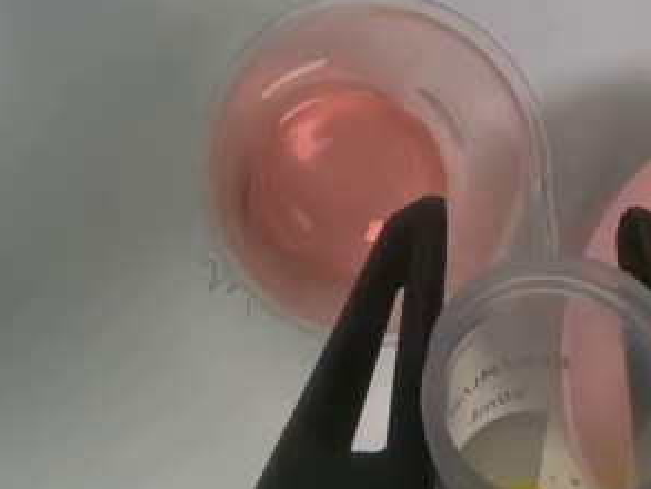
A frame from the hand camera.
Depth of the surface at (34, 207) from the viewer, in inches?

It's roughly 10.4 inches from the lens.

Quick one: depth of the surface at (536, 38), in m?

0.270 metres.

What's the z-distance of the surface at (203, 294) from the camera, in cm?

About 26.7 centimetres.

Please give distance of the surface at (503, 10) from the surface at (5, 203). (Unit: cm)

I get 18.7 centimetres.

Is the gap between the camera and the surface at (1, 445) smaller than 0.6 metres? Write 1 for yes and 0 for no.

1

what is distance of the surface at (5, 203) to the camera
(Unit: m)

0.264 metres or so.

